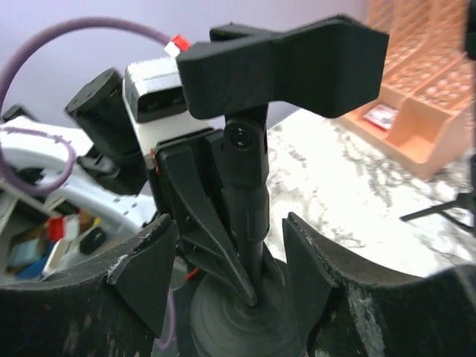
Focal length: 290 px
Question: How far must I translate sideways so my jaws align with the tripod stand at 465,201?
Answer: Best guess: 25.3 centimetres to the right.

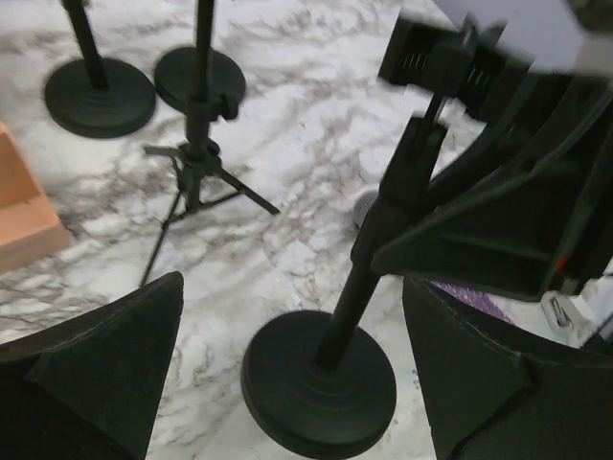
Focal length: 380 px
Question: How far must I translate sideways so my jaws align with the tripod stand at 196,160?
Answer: Best guess: 8.5 centimetres to the left.

